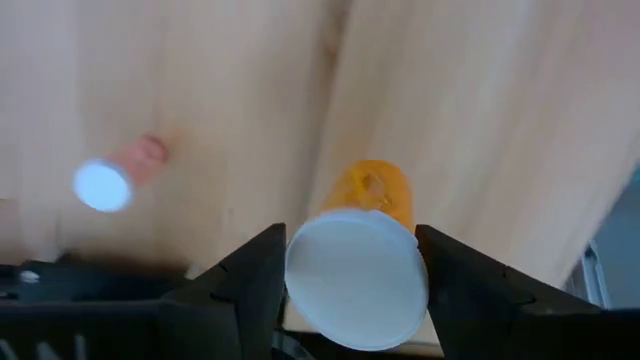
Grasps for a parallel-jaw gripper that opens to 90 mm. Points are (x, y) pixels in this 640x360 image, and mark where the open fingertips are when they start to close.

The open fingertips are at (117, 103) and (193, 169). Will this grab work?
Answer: No

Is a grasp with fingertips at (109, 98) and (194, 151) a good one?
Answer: No

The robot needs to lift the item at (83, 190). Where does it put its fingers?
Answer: [[94, 144], [158, 193]]

